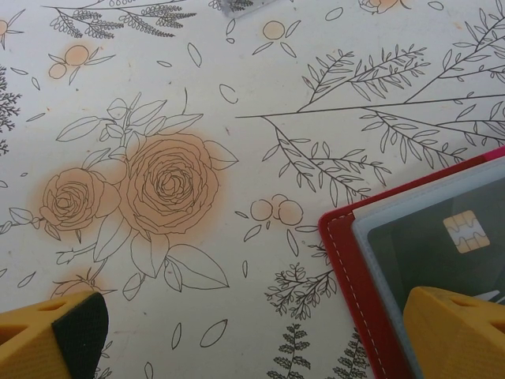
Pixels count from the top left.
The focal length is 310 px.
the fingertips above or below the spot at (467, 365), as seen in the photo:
above
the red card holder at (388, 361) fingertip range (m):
0.047
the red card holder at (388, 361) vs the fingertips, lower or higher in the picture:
lower
